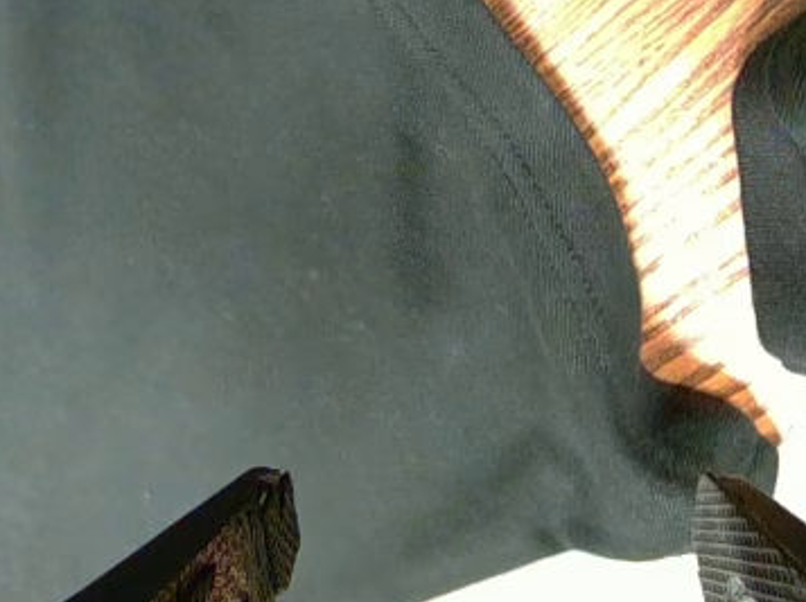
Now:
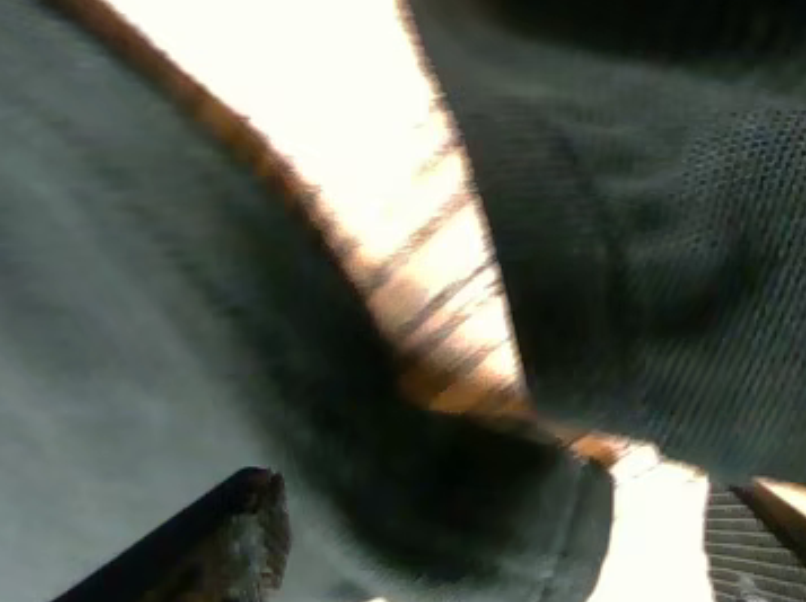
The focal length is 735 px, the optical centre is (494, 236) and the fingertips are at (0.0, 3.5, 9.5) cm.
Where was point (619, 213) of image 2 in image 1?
out of view
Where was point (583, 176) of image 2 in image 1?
out of view
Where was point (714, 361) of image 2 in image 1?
out of view
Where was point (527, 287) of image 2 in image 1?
[765, 264]
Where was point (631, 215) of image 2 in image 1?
out of view
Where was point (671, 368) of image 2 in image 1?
out of view
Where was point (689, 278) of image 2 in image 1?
out of view
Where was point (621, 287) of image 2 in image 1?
out of view
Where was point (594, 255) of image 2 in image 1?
out of view
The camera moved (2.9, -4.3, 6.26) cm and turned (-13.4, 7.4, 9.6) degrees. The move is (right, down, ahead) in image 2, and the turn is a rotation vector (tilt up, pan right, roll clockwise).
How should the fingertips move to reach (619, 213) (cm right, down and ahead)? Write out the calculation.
In image 1: out of view, so can't triangulate
Depth: about 7.8 cm
Right of the camera = (x - centre x) * depth / focal length = (619 - 494) * 7.8 / 735 = 1.3 cm
Down from the camera = (y - centre y) * depth / focal length = (213 - 236) * 7.8 / 735 = -0.2 cm
Offset = (right, down, depth) - fingertips = (1.3, -0.2, 7.8) - (0.0, 3.5, 9.5) = (1.3, -3.7, -1.7) cm
If I closed now, would that point be between the fingertips? no
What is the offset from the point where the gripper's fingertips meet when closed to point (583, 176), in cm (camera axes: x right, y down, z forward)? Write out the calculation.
In image 1: out of view, so can't triangulate
Depth: about 7.7 cm
Right of the camera = (x - centre x) * depth / focal length = (583 - 494) * 7.7 / 735 = 0.9 cm
Down from the camera = (y - centre y) * depth / focal length = (176 - 236) * 7.7 / 735 = -0.6 cm
Offset = (right, down, depth) - fingertips = (0.9, -0.6, 7.7) - (0.0, 3.5, 9.5) = (0.9, -4.1, -1.8) cm
If I closed now, would that point be between the fingertips? no
